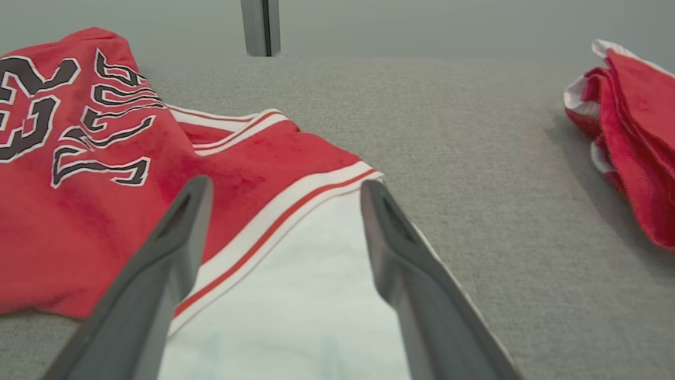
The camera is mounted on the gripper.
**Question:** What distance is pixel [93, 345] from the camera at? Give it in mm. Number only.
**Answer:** 57

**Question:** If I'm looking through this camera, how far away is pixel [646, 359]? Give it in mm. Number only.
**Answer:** 166

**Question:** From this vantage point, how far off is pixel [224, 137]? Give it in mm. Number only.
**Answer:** 243

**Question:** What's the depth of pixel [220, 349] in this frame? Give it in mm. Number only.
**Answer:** 148

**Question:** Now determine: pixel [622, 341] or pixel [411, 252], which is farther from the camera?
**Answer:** pixel [622, 341]

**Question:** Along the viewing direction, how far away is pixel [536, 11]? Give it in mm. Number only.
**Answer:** 629

